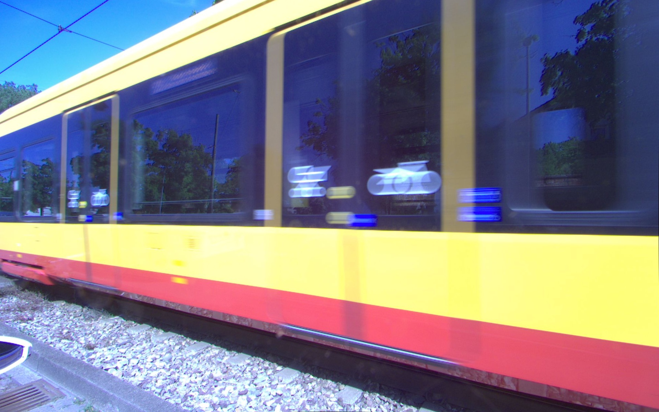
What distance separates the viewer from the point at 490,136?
2.00 m

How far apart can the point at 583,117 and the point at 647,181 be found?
17.0 inches

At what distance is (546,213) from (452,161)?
23.4 inches

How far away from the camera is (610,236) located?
70.5 inches

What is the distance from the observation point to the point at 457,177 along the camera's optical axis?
202 centimetres

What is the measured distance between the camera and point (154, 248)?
12.3 feet

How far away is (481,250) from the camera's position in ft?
6.81

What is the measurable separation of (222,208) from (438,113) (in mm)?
2010

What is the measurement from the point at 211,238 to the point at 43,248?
417 cm

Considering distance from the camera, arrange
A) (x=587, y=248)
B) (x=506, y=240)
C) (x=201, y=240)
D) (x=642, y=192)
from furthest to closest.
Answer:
(x=201, y=240)
(x=506, y=240)
(x=587, y=248)
(x=642, y=192)

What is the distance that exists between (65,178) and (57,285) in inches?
81.1

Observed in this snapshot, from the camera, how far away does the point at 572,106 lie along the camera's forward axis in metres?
1.87

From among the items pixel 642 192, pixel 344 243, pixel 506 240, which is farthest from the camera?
pixel 344 243

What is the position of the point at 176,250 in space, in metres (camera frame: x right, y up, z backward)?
(-1.60, -0.38, -3.51)

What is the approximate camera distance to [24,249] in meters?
5.84

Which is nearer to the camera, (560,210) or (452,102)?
(560,210)

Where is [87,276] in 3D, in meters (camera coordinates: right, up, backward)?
(-3.36, -0.85, -4.66)

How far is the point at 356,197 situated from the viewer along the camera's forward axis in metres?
2.39

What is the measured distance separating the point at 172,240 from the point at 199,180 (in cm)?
71

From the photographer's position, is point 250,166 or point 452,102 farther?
point 250,166

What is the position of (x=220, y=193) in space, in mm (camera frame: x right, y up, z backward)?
(-1050, 173, -3231)

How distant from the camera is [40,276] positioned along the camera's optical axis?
6631 millimetres
